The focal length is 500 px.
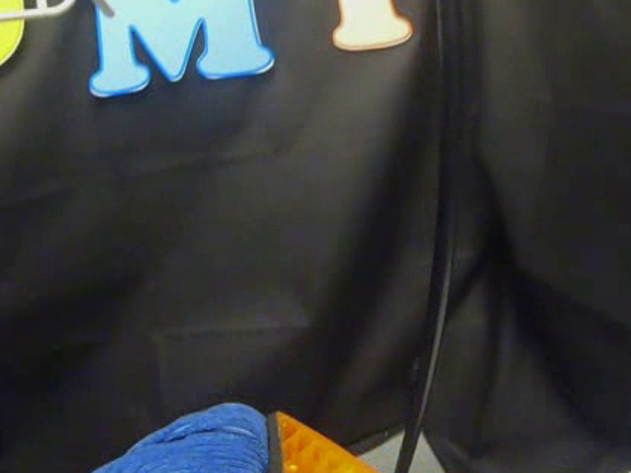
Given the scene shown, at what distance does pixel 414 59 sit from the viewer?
3.063 ft

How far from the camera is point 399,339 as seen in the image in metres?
1.138

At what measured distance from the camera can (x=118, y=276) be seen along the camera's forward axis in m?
0.840

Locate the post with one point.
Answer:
[446,143]

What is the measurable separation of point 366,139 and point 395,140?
6.8 centimetres

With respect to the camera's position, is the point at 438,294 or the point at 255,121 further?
the point at 255,121

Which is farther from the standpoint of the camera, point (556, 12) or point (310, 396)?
point (310, 396)

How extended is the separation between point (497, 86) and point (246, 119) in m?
0.514

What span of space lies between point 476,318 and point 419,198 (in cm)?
38.4

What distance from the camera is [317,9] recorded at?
0.832 m

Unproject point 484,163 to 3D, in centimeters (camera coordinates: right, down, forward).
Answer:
(36.4, -16.9, 97.6)

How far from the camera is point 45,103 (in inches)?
27.51

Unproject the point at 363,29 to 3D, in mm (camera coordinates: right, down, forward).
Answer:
(105, -460, 871)

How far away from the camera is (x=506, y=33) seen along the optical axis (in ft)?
2.740

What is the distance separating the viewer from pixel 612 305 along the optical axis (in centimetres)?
70.2

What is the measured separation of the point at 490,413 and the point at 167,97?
3.712ft

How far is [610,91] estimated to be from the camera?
2.093 ft

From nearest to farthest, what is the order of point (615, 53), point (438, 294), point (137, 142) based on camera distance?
point (438, 294) → point (615, 53) → point (137, 142)
